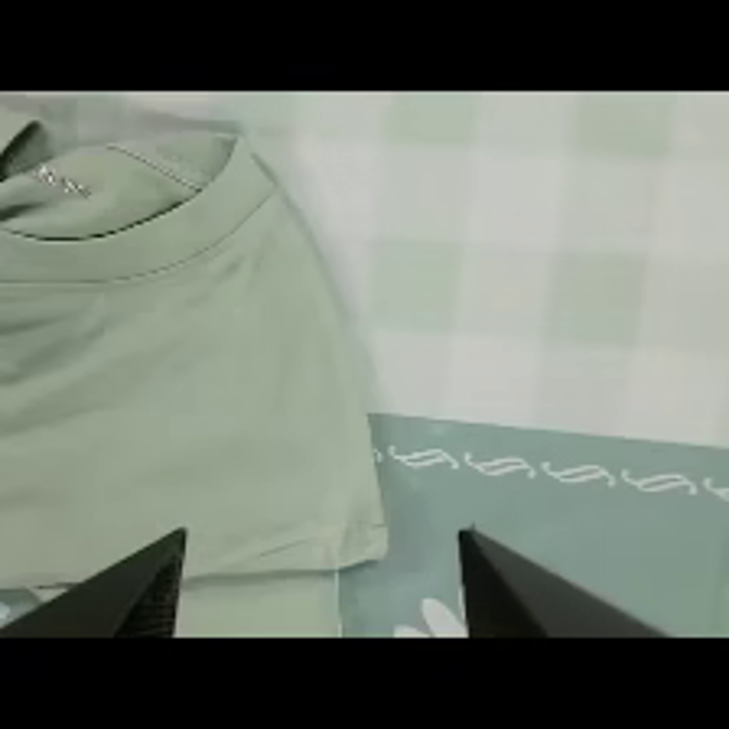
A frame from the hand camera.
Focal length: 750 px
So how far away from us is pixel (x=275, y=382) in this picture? approx. 13.8 in
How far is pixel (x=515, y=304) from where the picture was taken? approx. 13.1 in
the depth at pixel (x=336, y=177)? approx. 13.0 in
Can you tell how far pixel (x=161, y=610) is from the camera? approx. 6.8 in
